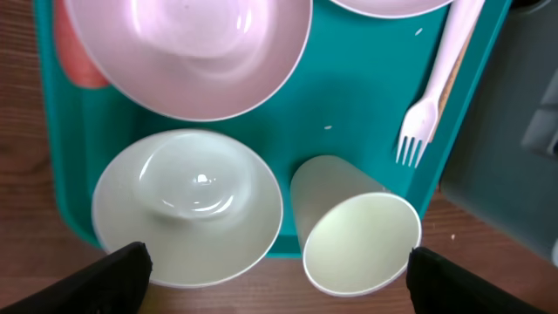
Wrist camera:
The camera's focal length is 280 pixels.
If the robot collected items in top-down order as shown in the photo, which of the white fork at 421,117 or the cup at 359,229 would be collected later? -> the cup
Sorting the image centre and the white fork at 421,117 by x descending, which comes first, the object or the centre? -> the object
